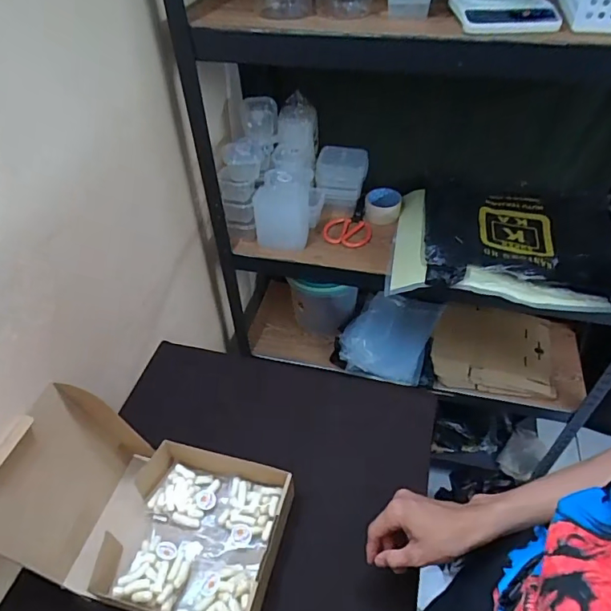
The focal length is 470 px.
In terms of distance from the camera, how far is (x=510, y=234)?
3.235 ft

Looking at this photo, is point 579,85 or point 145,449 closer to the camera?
point 145,449

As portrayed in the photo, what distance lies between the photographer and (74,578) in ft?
2.174

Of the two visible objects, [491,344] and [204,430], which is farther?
[491,344]

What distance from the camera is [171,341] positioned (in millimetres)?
1001

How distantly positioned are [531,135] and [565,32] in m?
0.374

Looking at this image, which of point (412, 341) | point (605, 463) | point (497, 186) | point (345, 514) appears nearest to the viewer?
point (605, 463)

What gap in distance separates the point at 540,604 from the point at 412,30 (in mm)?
687

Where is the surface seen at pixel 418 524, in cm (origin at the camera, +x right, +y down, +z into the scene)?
(12.9, 25.1, 54.2)

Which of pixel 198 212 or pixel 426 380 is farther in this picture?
pixel 426 380

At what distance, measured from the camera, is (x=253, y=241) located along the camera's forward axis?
105.8 cm

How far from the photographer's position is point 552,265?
0.926 metres

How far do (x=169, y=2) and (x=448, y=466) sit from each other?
136.0cm

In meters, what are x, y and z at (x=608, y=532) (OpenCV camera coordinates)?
(0.240, 0.179, 0.373)

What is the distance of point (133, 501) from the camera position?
2.424 feet

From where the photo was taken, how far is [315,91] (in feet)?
3.305

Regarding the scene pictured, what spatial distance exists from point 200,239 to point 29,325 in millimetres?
504

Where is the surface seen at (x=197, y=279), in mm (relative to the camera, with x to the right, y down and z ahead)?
(-248, -60, 1083)

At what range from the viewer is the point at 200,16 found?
0.739 metres

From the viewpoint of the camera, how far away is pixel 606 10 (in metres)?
0.613

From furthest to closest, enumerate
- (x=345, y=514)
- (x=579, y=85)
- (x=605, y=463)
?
(x=579, y=85) > (x=345, y=514) > (x=605, y=463)

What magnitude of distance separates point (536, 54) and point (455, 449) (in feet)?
3.666

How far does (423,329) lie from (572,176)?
1.589ft
